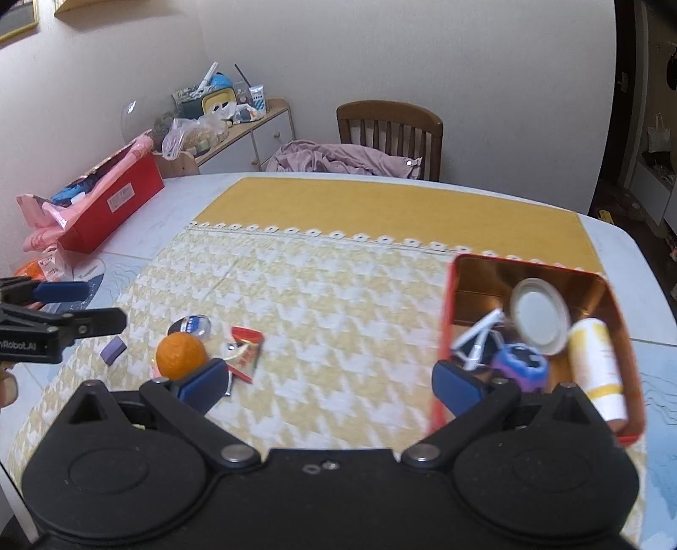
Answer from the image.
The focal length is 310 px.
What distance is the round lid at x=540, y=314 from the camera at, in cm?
24.8

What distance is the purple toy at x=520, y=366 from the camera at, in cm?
20.1

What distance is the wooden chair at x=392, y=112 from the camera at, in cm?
96.0

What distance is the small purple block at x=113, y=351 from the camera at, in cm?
31.7

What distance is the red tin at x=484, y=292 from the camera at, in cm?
31.0

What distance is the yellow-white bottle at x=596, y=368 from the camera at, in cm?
18.8

